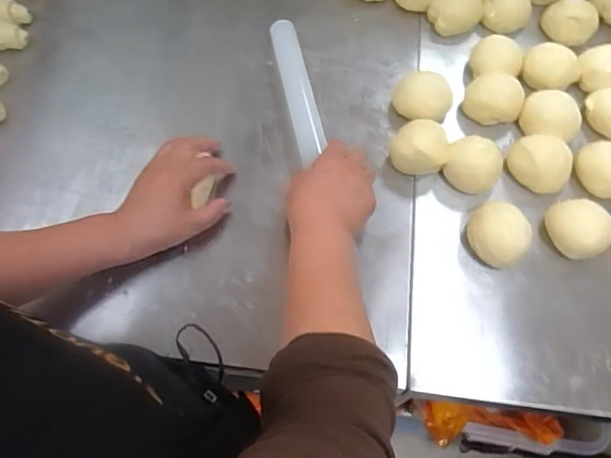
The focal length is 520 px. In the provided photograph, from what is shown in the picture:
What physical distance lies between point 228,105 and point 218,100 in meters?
0.015

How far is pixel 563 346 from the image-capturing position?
511 millimetres

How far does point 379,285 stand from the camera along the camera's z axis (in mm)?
557

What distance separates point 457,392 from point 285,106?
1.194ft

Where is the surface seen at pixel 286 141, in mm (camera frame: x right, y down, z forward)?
(-22, -101, 597)

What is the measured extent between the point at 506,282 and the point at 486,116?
201 mm

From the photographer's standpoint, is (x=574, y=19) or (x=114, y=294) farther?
(x=574, y=19)

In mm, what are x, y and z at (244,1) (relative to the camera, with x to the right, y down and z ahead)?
(-82, -304, 693)

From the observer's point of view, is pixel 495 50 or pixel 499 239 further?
pixel 495 50

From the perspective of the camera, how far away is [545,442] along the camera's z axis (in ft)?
2.422

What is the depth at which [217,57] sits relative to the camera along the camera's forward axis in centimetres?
64.7

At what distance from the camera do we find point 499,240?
51.6cm

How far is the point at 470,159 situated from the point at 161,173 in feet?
1.047

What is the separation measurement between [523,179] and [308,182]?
0.253 m

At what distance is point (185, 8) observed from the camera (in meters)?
0.681

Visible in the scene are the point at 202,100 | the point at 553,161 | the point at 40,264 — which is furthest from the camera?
the point at 202,100

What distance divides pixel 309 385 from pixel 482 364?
0.240 metres

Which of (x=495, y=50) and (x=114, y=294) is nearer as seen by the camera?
(x=114, y=294)

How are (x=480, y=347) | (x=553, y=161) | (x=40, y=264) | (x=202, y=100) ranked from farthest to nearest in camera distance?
(x=202, y=100) → (x=553, y=161) → (x=480, y=347) → (x=40, y=264)

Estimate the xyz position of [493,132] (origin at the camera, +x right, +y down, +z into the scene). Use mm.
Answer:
(224, -116, 621)

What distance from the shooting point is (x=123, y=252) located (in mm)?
478

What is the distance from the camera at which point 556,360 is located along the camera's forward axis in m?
0.504

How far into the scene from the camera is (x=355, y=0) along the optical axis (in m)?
0.697
